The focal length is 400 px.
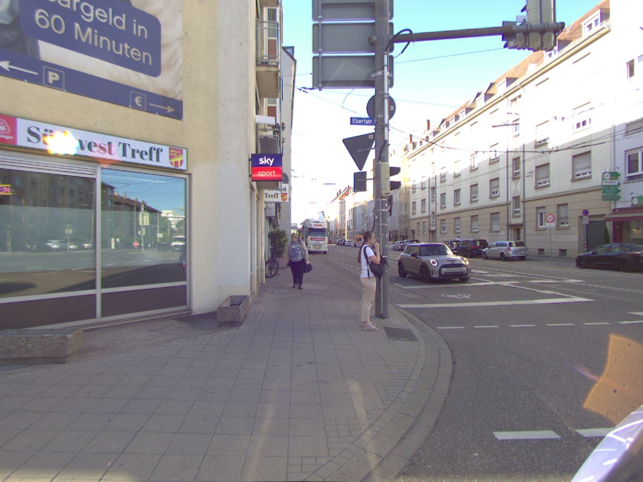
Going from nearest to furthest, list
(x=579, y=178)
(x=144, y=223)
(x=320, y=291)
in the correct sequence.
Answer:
(x=144, y=223) → (x=320, y=291) → (x=579, y=178)

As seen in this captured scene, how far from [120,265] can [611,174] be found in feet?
93.2

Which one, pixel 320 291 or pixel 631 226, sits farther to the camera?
pixel 631 226

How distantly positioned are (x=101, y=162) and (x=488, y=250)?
3225 centimetres

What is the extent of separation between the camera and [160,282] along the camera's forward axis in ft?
23.2

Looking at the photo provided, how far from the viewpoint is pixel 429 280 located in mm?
15162

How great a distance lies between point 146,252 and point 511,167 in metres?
36.8

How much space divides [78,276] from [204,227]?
94.0 inches

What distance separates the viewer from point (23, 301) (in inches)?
215

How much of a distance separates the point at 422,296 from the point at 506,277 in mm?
5541

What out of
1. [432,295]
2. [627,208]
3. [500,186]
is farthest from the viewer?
[500,186]

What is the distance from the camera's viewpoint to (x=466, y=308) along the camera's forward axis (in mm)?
9239

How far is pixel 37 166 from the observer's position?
18.3 feet

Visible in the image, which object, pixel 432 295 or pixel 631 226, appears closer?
pixel 432 295

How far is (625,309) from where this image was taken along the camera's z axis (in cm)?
849

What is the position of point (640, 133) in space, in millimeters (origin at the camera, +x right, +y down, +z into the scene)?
(18433, -6033, 24121)

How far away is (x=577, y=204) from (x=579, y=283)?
1914cm

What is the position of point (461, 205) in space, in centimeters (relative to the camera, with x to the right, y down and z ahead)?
(1619, -400, 4717)

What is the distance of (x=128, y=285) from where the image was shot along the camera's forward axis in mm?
6631

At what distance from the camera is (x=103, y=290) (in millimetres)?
6329

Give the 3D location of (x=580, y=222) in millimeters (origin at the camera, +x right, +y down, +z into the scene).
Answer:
(17976, -1261, 28797)

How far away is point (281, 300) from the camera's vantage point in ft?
29.7
